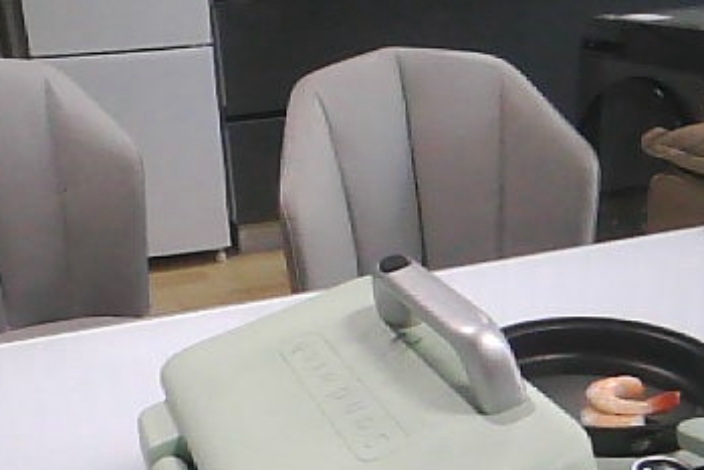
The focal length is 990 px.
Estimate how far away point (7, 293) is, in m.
1.758
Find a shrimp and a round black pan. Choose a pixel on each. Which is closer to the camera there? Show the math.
Shrimp: pixel (614, 396), depth ≈ 59.2 cm
Round black pan: pixel (563, 351), depth ≈ 68.3 cm
Compare the depths: 59.2 < 68.3
Answer: shrimp
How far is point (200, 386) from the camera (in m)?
0.563
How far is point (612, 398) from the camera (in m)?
0.590
